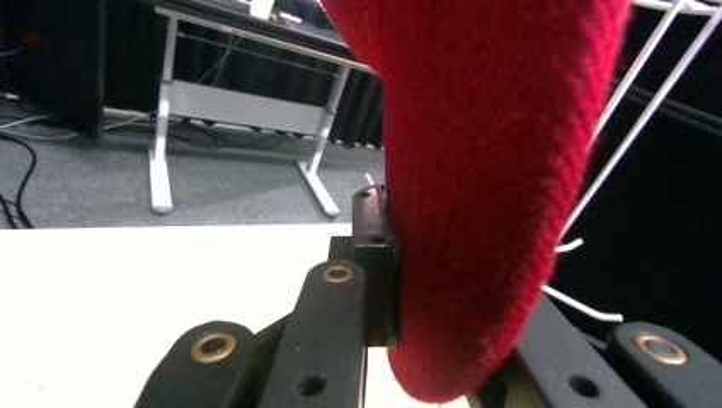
Operator: What distance separates point [620, 211] from the camera, in cm?
Robot: 103.8 centimeters
Operator: which one closer to camera, point [58, 342] or point [167, 242]?
Robot: point [58, 342]
Operator: Would you say point [237, 269] or point [142, 225] is farther from the camera?
Robot: point [142, 225]
